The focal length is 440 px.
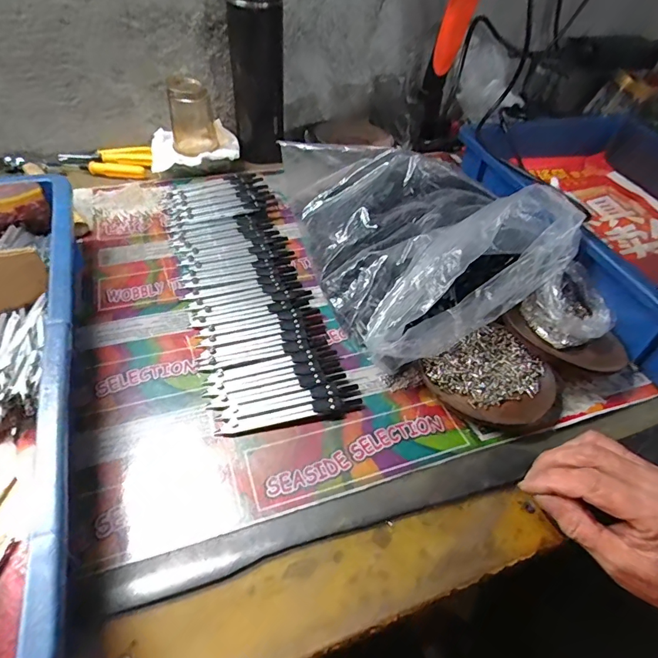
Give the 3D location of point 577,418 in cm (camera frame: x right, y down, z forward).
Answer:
(20.8, 7.5, 37.3)

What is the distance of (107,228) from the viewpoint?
1.672 ft

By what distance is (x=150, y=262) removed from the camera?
47.3 cm

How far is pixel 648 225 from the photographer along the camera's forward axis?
1.975 feet

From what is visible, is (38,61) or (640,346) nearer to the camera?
(640,346)

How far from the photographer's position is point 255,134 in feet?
2.032

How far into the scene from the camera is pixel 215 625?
10.05 inches

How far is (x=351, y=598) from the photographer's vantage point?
27.1 cm

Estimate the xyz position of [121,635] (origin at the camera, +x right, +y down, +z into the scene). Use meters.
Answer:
(-0.117, 0.173, 0.251)

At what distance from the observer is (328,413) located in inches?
13.99

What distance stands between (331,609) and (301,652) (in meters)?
0.027

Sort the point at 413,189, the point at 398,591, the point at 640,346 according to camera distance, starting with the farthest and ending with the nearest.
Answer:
the point at 413,189 → the point at 640,346 → the point at 398,591

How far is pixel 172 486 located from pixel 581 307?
0.412 m

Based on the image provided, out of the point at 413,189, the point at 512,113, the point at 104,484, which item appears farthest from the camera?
the point at 512,113

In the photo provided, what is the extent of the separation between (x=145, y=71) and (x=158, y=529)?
0.543 metres

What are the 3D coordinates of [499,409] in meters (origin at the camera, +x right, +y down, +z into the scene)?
(0.139, 0.066, 0.363)

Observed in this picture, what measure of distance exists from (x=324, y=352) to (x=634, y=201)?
0.540 meters

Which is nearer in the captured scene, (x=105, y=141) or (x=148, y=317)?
(x=148, y=317)

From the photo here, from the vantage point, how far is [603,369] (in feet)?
1.233

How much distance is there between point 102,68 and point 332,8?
30.4cm

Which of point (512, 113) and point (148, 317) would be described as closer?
point (148, 317)

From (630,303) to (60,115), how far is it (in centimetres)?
67.8

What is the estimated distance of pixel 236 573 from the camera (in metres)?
0.274
